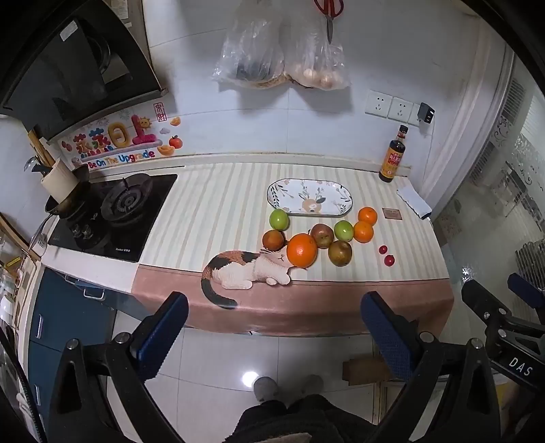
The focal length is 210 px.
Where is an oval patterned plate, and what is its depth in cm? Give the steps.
Location: (296, 196)
Edge pixels: (266, 195), (352, 199)
Span in pixels = sqrt((352 - 266)^2 + (199 - 195)^2) = 86 px
Actual span: about 28.2 cm
Distance = focal length * actual span / span in pixels = 210 * 28.2 / 86 = 68.9 cm
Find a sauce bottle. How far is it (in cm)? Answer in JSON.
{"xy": [396, 148], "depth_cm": 62.2}
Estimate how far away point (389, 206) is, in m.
0.67
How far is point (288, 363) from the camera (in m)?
1.02
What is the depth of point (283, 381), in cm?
95.8
